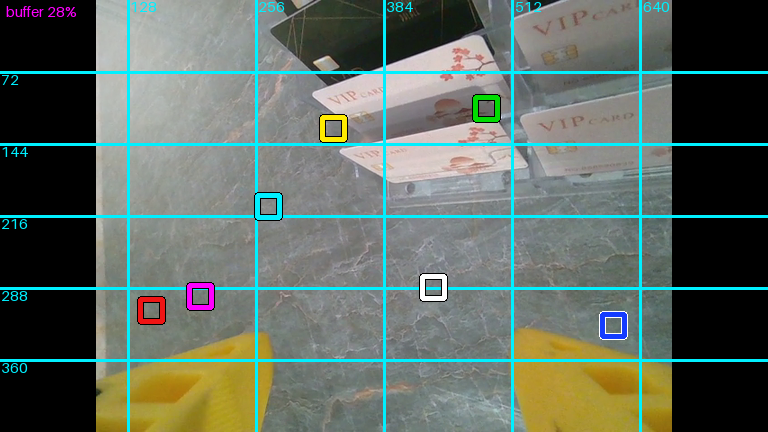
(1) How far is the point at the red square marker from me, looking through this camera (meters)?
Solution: 0.46 m
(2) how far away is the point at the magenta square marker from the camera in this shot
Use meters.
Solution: 0.38 m
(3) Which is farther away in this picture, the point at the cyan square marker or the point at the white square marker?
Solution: the point at the cyan square marker
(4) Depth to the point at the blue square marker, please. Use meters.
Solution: 0.16 m
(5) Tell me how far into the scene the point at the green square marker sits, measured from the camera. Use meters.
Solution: 0.16 m
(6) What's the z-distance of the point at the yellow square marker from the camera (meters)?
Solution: 0.26 m
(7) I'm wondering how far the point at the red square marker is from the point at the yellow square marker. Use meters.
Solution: 0.38 m
